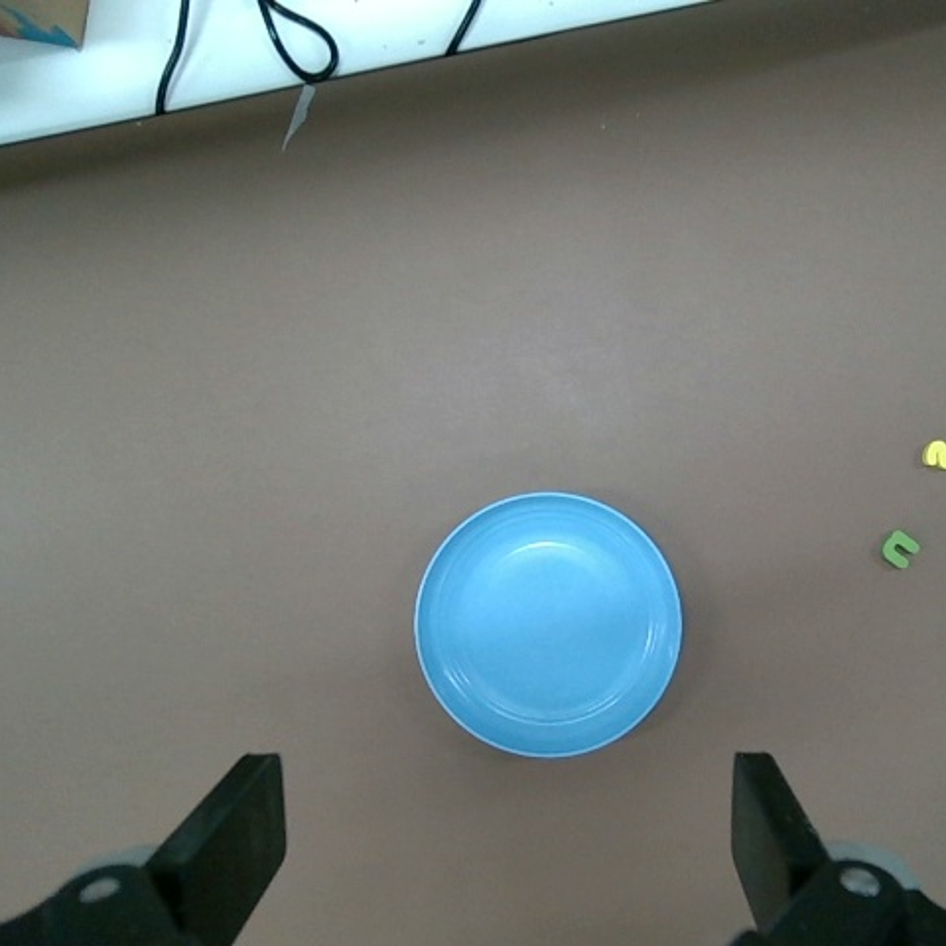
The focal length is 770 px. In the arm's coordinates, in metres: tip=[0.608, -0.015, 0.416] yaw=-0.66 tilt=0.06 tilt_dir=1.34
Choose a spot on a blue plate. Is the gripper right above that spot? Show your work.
Blue plate: pixel (548, 621)
Where the gripper would land: (558, 543)
Error right in the picture ≈ -0.009 m
Error up in the picture ≈ -0.059 m
Picture right, in the arm's axes = (cos(yaw), sin(yaw)) = (cos(-0.66), sin(-0.66)) = (0.790, -0.613)
Picture up, in the arm's axes = (-sin(yaw), cos(yaw)) = (0.613, 0.790)
Move = error right × picture right + error up × picture up = -0.009 × (0.790, -0.613) + (-0.059) × (0.613, 0.790) = (-0.043, -0.041) m
Goal = tip + move = (0.608, -0.015) + (-0.043, -0.041) = (0.565, -0.056) m
Distance to move = √((-0.043)² + (-0.041)²) = 0.059 m
Lined up (within 0.02 m)? 0.059 ≥ 0.02, so no
